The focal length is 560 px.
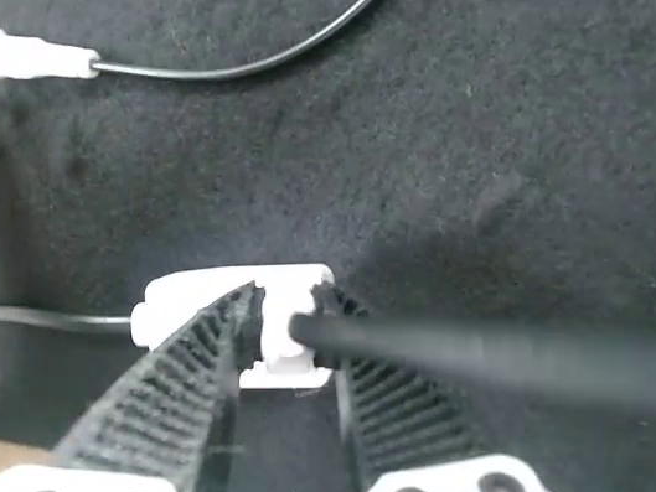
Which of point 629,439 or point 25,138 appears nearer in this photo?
point 629,439

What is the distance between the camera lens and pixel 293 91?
0.148 m

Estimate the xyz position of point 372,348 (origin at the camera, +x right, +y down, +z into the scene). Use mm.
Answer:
(8, 19, 106)

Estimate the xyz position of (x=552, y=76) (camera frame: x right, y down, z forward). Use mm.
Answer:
(53, -40, 134)

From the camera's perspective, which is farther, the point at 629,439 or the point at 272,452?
the point at 272,452

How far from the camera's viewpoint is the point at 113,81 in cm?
15.8

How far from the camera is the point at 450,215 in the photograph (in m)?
0.144

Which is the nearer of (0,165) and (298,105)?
(298,105)

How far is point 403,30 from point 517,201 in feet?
0.168

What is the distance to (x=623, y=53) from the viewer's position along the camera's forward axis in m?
0.131

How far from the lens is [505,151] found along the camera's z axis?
139mm

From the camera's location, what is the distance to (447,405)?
95 mm

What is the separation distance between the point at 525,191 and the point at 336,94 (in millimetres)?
53

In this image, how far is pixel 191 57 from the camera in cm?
15.2

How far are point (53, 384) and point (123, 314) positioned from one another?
0.035m

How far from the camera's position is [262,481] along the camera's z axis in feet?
0.548

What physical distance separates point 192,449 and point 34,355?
118 mm
